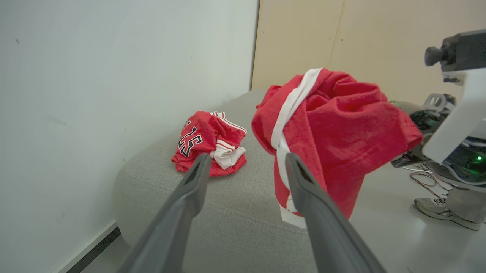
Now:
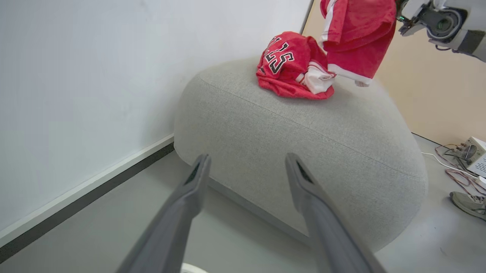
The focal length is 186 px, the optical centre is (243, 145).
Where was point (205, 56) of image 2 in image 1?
[144, 133]
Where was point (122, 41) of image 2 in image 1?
[44, 158]
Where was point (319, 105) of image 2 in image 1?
[230, 179]
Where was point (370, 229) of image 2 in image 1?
out of view
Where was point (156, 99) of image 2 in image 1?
[97, 189]
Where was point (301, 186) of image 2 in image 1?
on the gripper
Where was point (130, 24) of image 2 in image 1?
[50, 142]
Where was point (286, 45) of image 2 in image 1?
[195, 128]
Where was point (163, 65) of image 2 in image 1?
[96, 159]
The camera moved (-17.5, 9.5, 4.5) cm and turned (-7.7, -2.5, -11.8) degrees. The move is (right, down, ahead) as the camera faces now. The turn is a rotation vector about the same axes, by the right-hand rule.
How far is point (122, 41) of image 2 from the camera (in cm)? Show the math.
In image 1: (44, 158)
Lens distortion: too large to triangulate
Depth by eye ≈ 35.8 cm
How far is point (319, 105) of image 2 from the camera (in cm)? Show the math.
In image 1: (230, 179)
Lens distortion: small
Without the rotation = (230, 179) rotated by (7.7, 2.5, 11.8) degrees = (234, 151)
Disparity in x = 234 - 319 = -85 px
Pixels from centre = 234 - 243 = -9 px
Depth = (focal length · move right - pixels from centre · move ahead) / disparity = (186 · (-17.5) - (-9) · 4.5) / (-85) = (-3255 - (-40.5)) / (-85) = -3214.5 / (-85) = 37.8 cm
